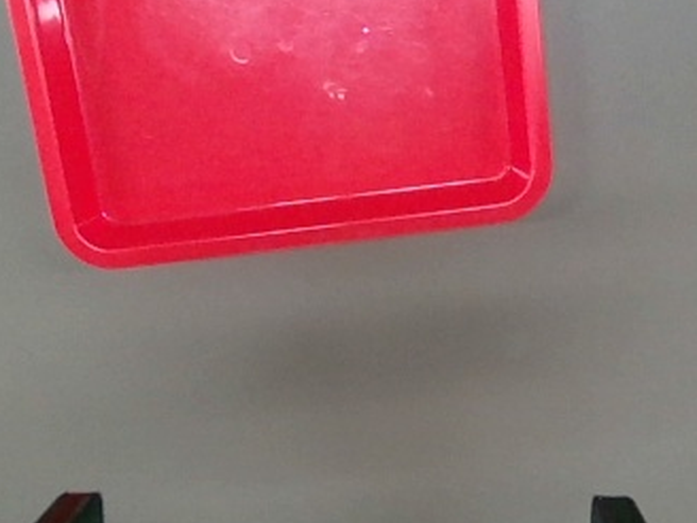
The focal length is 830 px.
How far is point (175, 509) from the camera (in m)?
0.62
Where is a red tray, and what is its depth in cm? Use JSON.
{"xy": [279, 35], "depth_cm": 54.8}
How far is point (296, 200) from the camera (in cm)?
57.1
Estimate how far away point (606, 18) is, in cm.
55.3
